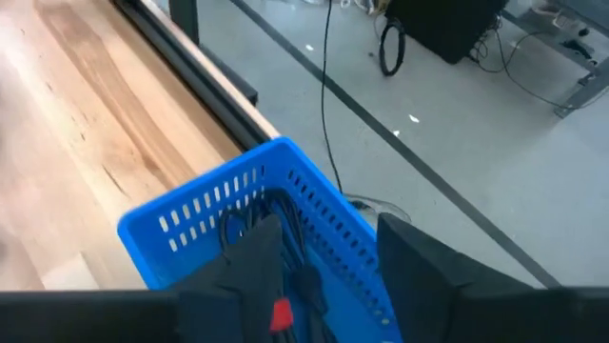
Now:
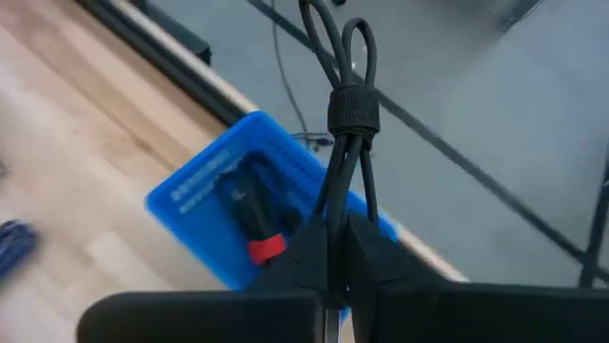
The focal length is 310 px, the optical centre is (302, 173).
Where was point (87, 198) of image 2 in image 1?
[67, 212]
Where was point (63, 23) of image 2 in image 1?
[108, 36]
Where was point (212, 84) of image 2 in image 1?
[242, 108]
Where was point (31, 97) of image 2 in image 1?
[51, 96]
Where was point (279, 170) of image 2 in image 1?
[301, 215]
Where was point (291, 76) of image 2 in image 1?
[333, 135]
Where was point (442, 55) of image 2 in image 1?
[492, 134]
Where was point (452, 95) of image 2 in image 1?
[501, 176]
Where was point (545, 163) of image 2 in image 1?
out of view
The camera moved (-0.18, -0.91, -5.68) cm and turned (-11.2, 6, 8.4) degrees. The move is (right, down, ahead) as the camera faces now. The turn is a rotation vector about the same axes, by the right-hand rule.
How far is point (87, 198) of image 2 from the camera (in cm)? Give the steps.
Same point in image 1: (67, 212)
Lens distortion: small
With the camera's turn undone = (67, 212) rotated by (11.2, -6, -8.4) degrees = (21, 191)
Shift in x = 21 - 87 = -66 px
Pixels from centre = 21 - 302 = -281 px
Depth = (focal length * move right - pixels from centre * move ahead) / shift = (310 * (-0.18) - (-281) * (-5.68)) / (-66) = (-55.8 - 1596.08) / (-66) = -1651.88 / (-66) = 25.0 cm
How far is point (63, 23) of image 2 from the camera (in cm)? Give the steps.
Same point in image 1: (108, 36)
Lens distortion: small
With the camera's turn undone = (108, 36) rotated by (11.2, -6, -8.4) degrees = (6, -20)
Shift in x = 6 - 63 = -57 px
Pixels from centre = 6 - 302 = -296 px
Depth = (focal length * move right - pixels from centre * move ahead) / shift = (310 * (-0.18) - (-296) * (-5.68)) / (-57) = (-55.8 - 1681.28) / (-57) = -1737.08 / (-57) = 30.5 cm
